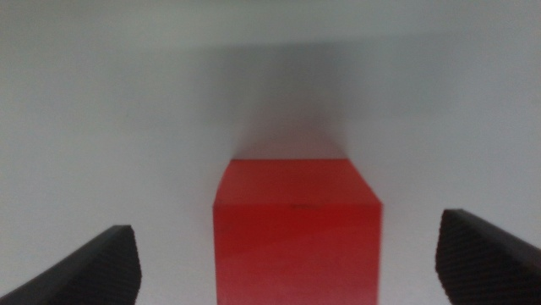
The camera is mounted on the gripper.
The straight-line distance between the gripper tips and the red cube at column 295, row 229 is 0.013 metres.
